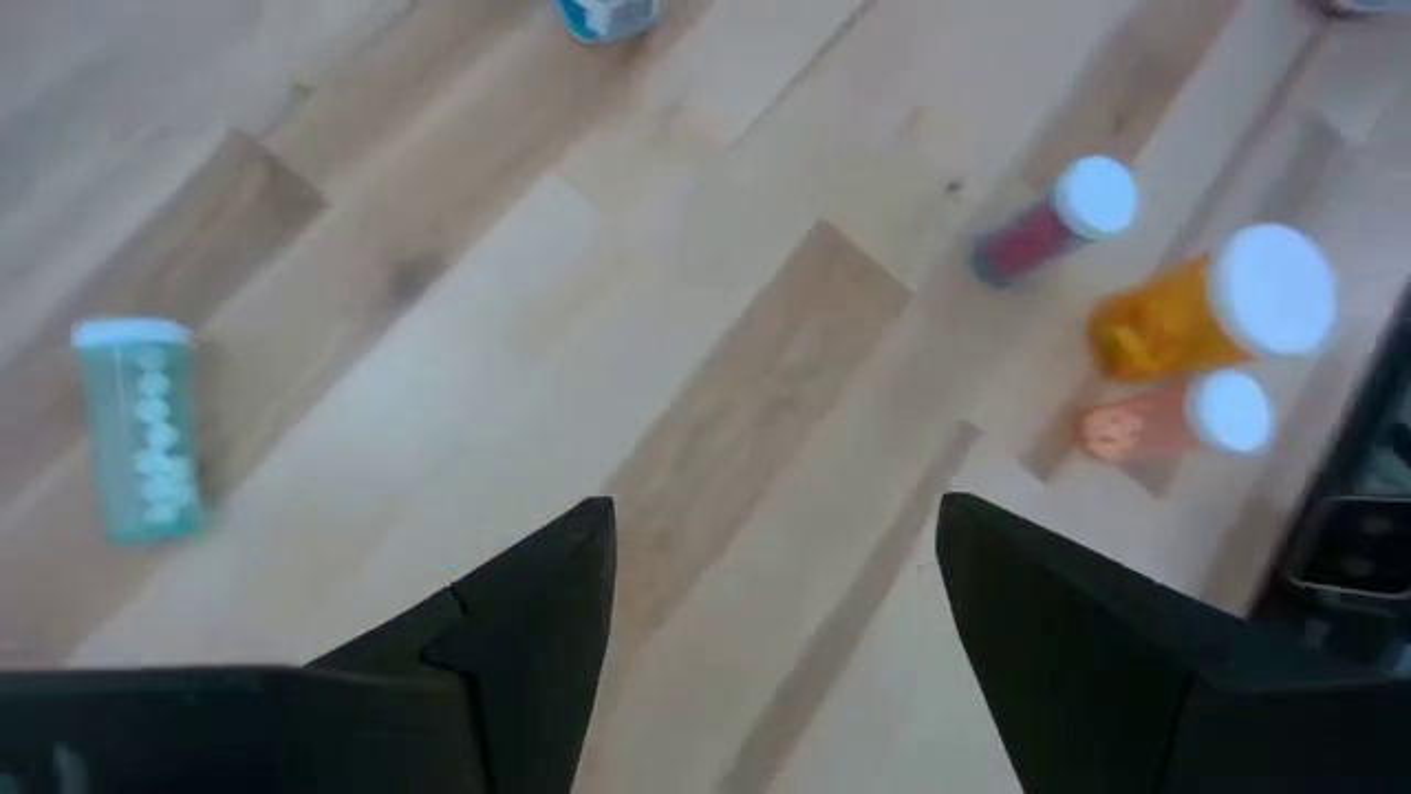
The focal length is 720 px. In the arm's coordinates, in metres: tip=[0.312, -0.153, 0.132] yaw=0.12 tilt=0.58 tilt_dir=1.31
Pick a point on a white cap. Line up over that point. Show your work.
White cap: pixel (1094, 190)
Spot straight below the gripper: (646, 534)
Gap right in the image ≈ 0.132 m
Gap up in the image ≈ 0.108 m
Image right, in the arm's axes = (cos(yaw), sin(yaw)) = (cos(0.12), sin(0.12)) = (0.993, 0.120)
Image up, in the arm's axes = (-sin(yaw), cos(yaw)) = (-0.120, 0.993)
Move = gap right × image right + gap up × image up = 0.132 × (0.993, 0.120) + 0.108 × (-0.120, 0.993) = (0.118, 0.123) m
Target = tip + move = (0.312, -0.153) + (0.118, 0.123) = (0.430, -0.030) m
Length of the move = √(0.118² + 0.123²) = 0.170 m
Already lined up (within 0.02 m)? 0.170 ≥ 0.02, so no
